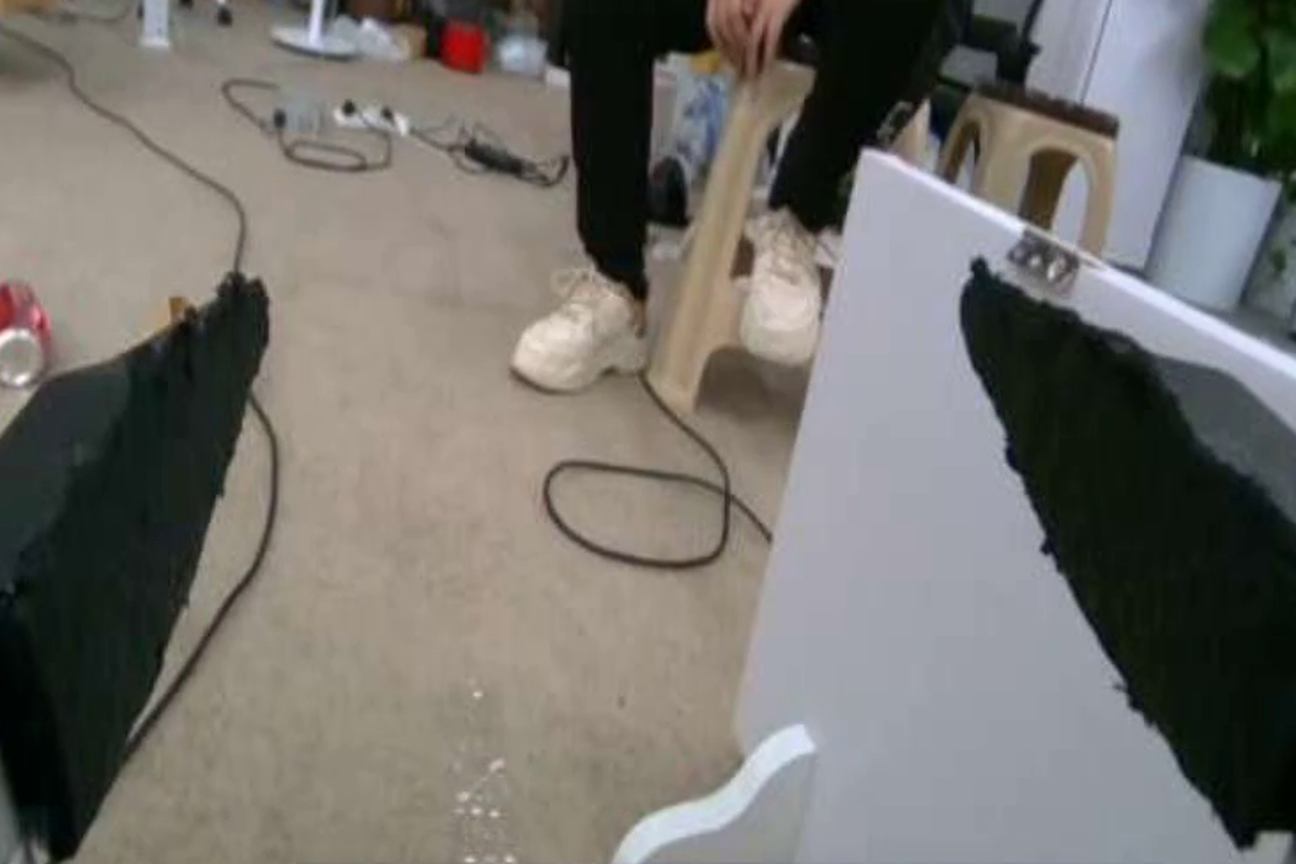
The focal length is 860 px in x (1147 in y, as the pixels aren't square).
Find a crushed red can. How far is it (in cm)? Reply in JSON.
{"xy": [16, 340], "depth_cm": 96.3}
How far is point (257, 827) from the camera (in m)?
0.590
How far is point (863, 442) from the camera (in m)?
0.576
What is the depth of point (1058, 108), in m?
2.025
